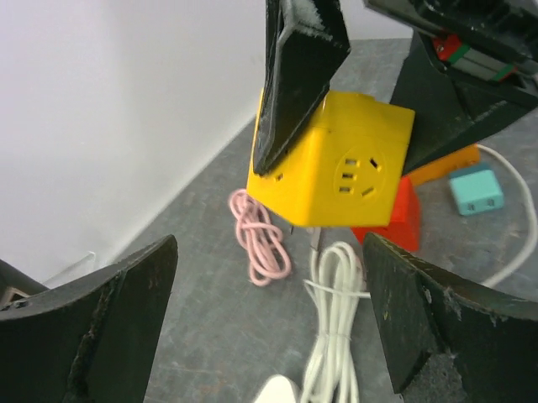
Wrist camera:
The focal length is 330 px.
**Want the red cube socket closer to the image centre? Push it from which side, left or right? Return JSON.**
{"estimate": "right"}

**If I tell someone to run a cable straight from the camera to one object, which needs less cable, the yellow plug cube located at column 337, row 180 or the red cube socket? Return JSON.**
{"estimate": "the yellow plug cube"}

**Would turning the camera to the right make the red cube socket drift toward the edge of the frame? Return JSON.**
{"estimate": "no"}

